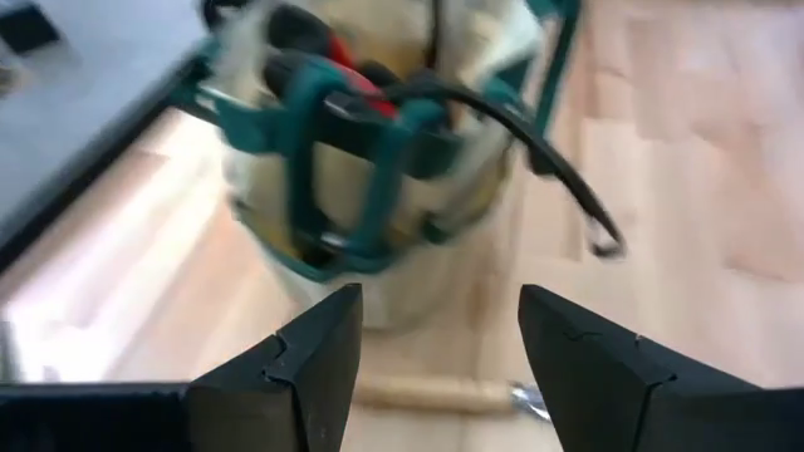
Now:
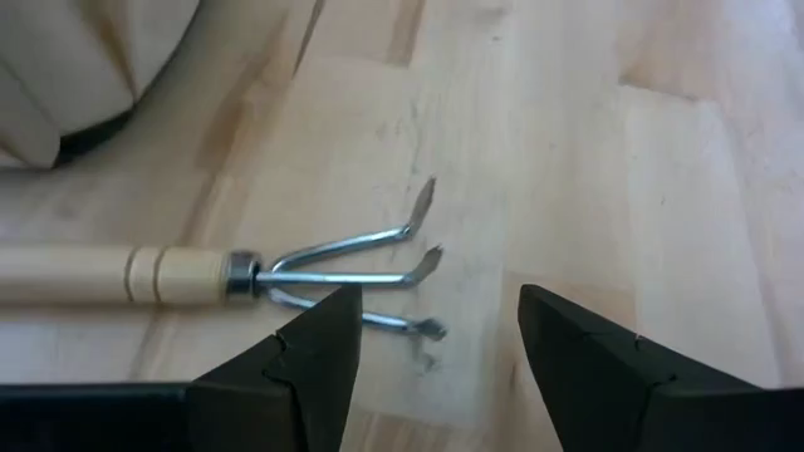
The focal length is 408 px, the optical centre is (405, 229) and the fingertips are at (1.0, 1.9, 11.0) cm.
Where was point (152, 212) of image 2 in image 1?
[448, 356]
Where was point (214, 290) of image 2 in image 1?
[497, 405]
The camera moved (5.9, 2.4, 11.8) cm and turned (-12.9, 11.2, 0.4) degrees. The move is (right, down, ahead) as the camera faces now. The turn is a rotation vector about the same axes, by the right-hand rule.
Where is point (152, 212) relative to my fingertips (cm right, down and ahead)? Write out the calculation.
Match in image 1: (448, 356)
Lens distortion: small
Corrected for the turn = (448, 356) rotated by (12.9, -11.2, -0.4) degrees = (368, 260)
Parallax in x = 368 - 152 = 216 px
Pixels from centre = 368 - 405 = -37 px
Depth = (focal length * move right - pixels from centre * move ahead) / parallax = (408 * 5.9 - (-37) * 11.8) / 216 = (2407.2 - (-436.6)) / 216 = 2843.8 / 216 = 13.2 cm
Right of the camera = (x - centre x) * depth / focal length = (152 - 405) * 13.2 / 408 = -8.2 cm
Down from the camera = (y - centre y) * depth / focal length = (212 - 229) * 13.2 / 408 = -0.5 cm
From the fingertips = (right, down, depth) - fingertips = (-8.2, -0.5, 13.2) - (1.0, 1.9, 11.0) = (-9.2, -2.4, 2.2) cm
Would closing now pinch that exact spot? no
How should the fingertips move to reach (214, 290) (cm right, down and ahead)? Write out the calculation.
Match in image 1: (497, 405)
Lens distortion: small
Corrected for the turn = (497, 405) rotated by (12.9, -11.2, -0.4) degrees = (413, 301)
Parallax in x = 413 - 214 = 199 px
Pixels from centre = 413 - 405 = 8 px
Depth = (focal length * move right - pixels from centre * move ahead) / parallax = (408 * 5.9 - 8 * 11.8) / 199 = (2407.2 - 94.4) / 199 = 2312.8 / 199 = 11.6 cm
Right of the camera = (x - centre x) * depth / focal length = (214 - 405) * 11.6 / 408 = -5.4 cm
Down from the camera = (y - centre y) * depth / focal length = (290 - 229) * 11.6 / 408 = 1.7 cm
From the fingertips = (right, down, depth) - fingertips = (-5.4, 1.7, 11.6) - (1.0, 1.9, 11.0) = (-6.4, -0.2, 0.6) cm
Would closing now pinch that exact spot? no
